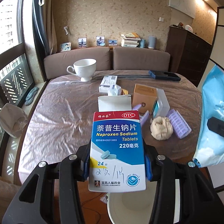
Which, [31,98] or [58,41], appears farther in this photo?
[58,41]

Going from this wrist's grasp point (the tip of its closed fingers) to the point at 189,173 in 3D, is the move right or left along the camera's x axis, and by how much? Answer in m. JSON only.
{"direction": "right", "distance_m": 0.048}

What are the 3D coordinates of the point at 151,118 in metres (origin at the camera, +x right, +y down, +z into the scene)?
(0.102, 0.016, 0.257)

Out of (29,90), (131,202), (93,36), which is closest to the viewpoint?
(131,202)

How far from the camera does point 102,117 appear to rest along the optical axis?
10.2 cm

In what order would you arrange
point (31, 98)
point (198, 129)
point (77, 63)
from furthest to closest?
point (31, 98) > point (77, 63) > point (198, 129)

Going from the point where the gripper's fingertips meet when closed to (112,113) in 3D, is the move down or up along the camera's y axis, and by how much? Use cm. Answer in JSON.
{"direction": "up", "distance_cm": 3.4}

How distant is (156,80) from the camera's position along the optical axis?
0.40 m

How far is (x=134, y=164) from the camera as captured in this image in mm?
74

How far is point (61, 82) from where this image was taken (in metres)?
0.38

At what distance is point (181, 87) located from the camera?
378 mm

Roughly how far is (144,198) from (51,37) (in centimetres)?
166.1

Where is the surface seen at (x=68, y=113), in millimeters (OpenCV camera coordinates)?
(-117, 4, 265)

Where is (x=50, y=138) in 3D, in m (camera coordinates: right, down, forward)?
(-0.143, 0.060, 0.210)

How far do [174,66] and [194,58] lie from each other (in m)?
0.45

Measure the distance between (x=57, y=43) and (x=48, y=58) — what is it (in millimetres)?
326

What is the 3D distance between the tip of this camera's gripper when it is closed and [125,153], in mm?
51

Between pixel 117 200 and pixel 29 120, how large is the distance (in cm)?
107.4

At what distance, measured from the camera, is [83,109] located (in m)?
0.28

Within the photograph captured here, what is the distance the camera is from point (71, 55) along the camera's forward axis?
1.17 metres

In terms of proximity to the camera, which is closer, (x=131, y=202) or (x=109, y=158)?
(x=109, y=158)

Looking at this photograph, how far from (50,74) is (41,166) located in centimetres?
157.8

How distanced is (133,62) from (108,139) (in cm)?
149.7

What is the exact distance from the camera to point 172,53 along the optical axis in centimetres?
137.8

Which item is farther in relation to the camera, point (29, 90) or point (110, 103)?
point (29, 90)

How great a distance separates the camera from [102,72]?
437mm

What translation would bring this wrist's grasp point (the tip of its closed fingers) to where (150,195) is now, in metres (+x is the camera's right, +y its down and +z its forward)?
(0.059, 0.109, 0.001)
